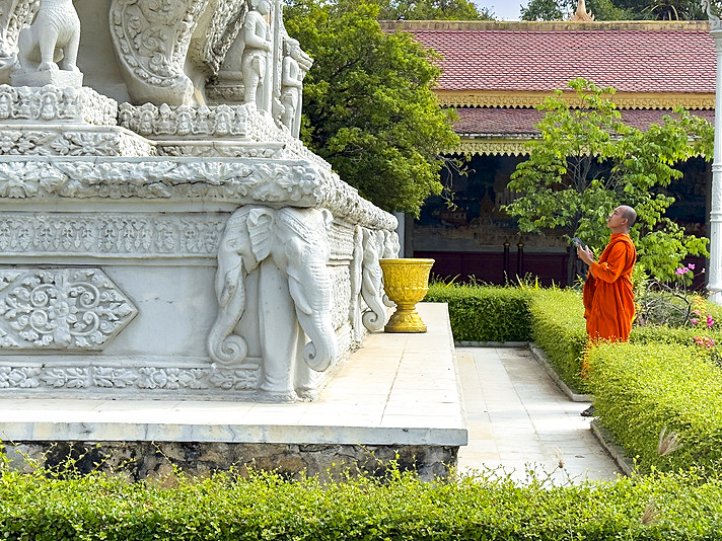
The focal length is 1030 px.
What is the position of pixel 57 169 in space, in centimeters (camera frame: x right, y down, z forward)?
(-136, -45, 467)

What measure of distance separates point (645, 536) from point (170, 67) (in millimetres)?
4785

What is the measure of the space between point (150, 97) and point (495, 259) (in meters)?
14.4

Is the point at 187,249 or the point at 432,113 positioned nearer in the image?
the point at 187,249

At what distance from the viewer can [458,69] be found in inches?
815

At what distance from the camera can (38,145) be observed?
17.3 feet

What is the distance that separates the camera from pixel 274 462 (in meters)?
4.14

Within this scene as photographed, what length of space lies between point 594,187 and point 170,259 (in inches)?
480

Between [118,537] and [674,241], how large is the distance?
12888 millimetres

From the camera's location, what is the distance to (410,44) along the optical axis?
16.6 metres

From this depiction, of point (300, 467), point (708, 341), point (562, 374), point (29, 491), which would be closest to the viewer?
point (29, 491)

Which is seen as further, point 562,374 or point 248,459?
point 562,374

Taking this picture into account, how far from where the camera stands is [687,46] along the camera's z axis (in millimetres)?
21537

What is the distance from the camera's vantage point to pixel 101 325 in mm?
4769

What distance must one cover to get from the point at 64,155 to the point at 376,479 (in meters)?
2.55

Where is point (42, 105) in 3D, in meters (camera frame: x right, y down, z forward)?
(-1.64, -0.85, 5.38)

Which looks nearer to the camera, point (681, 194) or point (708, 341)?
point (708, 341)

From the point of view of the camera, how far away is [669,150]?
15.5 m

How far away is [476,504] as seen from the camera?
3248mm

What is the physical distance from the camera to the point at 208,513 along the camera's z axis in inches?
126

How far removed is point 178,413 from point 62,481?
955mm

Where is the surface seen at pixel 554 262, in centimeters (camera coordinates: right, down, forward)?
(389, -15, 2064)

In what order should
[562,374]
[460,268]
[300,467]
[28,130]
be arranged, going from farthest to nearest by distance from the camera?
[460,268]
[562,374]
[28,130]
[300,467]
